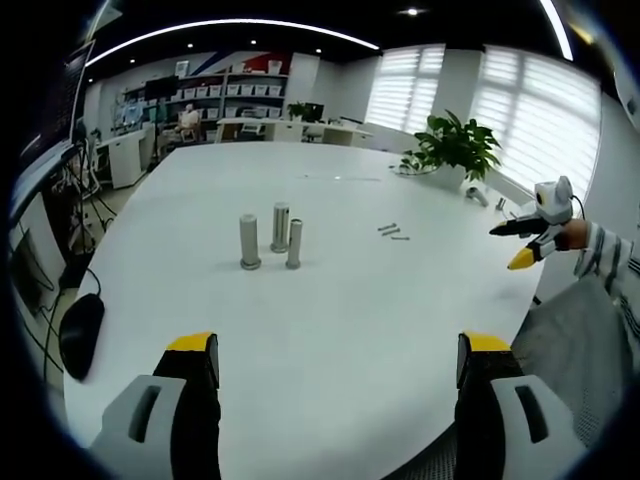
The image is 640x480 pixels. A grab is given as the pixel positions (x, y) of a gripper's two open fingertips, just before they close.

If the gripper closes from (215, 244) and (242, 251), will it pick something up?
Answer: No

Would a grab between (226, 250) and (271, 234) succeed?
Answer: Yes

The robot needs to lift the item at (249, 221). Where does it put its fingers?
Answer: [[231, 242], [266, 240]]

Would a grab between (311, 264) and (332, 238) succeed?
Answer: No

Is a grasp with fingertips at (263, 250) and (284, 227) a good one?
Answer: No

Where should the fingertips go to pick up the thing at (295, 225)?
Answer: [[279, 243], [309, 246]]

